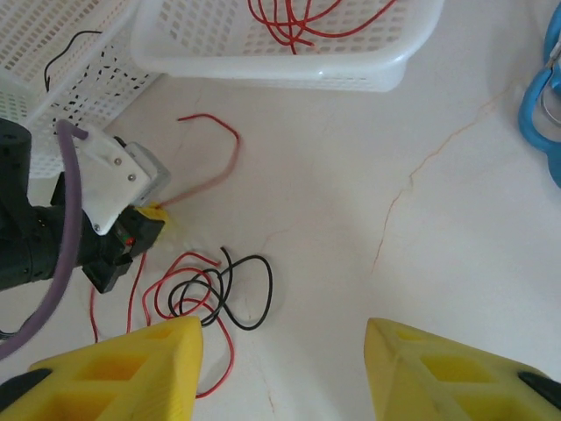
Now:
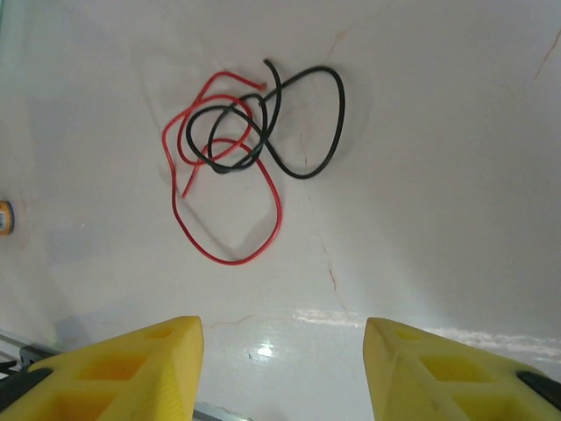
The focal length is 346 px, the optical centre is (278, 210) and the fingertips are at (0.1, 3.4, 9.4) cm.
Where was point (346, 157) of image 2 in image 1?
[276, 315]
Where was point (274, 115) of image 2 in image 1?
[229, 285]
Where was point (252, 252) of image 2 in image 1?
[211, 386]
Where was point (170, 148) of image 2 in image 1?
[148, 304]
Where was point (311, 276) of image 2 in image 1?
[256, 403]
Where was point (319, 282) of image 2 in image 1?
[261, 407]
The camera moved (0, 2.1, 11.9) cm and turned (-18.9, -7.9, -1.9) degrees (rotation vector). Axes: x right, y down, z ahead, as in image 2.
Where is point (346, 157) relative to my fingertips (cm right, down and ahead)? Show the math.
In image 1: (276, 315)
Lens distortion: small
Without the rotation = (276, 315) rotated by (18.9, 7.9, 1.9) degrees = (322, 199)
Parallax in y = 199 - 157 = 42 px
Pixels from centre = 199 - 210 = -11 px
Depth = (focal length * move down - pixels from centre * move ahead) / parallax = (346 * 2.1 - (-11) * 11.9) / 42 = (726.6 - (-130.9)) / 42 = 857.5 / 42 = 20.4 cm
Right of the camera = (x - centre x) * depth / focal length = (346 - 278) * 20.4 / 346 = 4.0 cm
Down from the camera = (y - centre y) * depth / focal length = (157 - 210) * 20.4 / 346 = -3.1 cm
From the fingertips = (right, down, depth) - fingertips = (4.0, -3.1, 20.4) - (0.1, 3.4, 9.4) = (3.9, -6.5, 11.0) cm
Between the fingers? no
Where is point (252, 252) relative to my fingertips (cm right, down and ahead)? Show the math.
In image 1: (211, 386)
Lens distortion: small
Without the rotation = (211, 386) rotated by (18.9, 7.9, 1.9) degrees = (261, 256)
Parallax in x = 261 - 252 = 9 px, too small to triangulate
Estimated depth: about 25.2 cm
Right of the camera = (x - centre x) * depth / focal length = (252 - 278) * 25.2 / 346 = -1.9 cm
Down from the camera = (y - centre y) * depth / focal length = (252 - 210) * 25.2 / 346 = 3.1 cm
From the fingertips = (right, down, depth) - fingertips = (-1.9, 3.1, 25.2) - (0.1, 3.4, 9.4) = (-2.0, -0.3, 15.8) cm
Between the fingers? no
